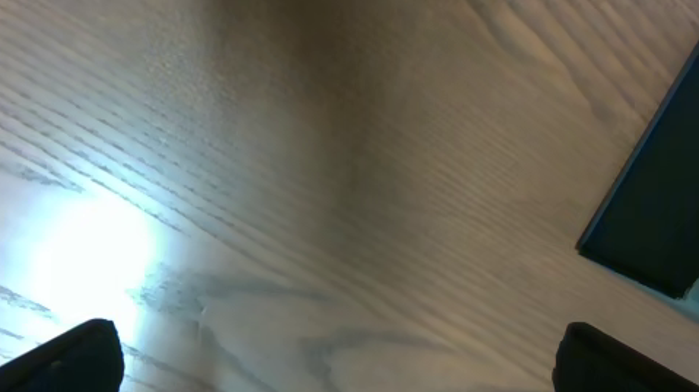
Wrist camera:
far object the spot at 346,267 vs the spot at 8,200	spot at 346,267
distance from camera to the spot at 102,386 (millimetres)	89
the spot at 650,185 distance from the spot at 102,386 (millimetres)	327
